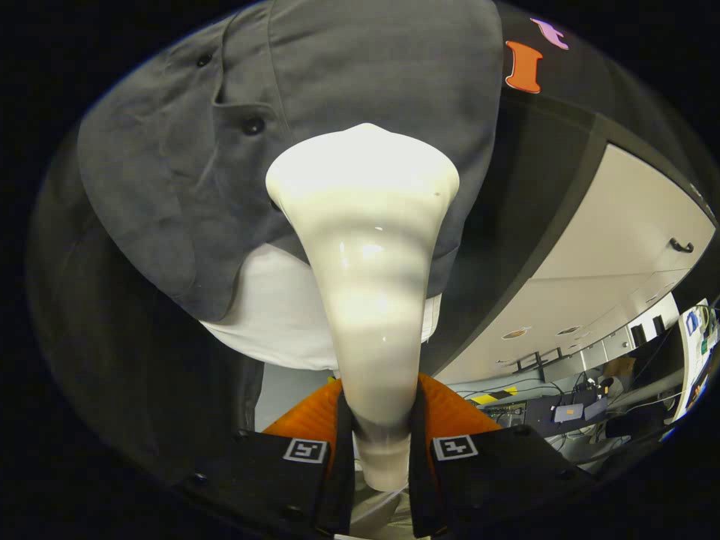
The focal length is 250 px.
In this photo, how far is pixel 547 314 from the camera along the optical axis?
0.819 ft

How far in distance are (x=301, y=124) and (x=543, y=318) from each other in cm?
36.8

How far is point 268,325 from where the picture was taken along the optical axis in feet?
0.99

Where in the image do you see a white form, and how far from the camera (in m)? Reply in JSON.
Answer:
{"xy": [271, 314], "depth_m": 0.288}

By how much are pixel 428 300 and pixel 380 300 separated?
0.630 ft

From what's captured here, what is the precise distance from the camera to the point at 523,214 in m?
0.15

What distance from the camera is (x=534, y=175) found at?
12.2cm

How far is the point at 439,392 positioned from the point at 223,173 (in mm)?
226

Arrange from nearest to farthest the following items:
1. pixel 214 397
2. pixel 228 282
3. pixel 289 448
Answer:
pixel 289 448, pixel 228 282, pixel 214 397

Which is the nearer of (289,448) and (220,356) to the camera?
(289,448)

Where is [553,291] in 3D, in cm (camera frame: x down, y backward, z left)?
(2.3, -19.6, -20.0)

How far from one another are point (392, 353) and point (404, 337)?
10 mm

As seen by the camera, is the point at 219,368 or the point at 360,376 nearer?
the point at 360,376

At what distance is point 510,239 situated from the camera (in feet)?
0.57

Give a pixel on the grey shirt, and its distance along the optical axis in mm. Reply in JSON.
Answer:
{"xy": [344, 104], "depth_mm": 124}

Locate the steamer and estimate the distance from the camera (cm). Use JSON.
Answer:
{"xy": [363, 300], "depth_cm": 10.6}

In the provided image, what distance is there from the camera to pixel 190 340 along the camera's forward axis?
74.2 cm

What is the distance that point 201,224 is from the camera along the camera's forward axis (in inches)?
7.68

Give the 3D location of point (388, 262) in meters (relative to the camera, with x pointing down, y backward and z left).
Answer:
(-0.004, -0.108, -0.013)

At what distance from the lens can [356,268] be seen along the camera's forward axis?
108 millimetres
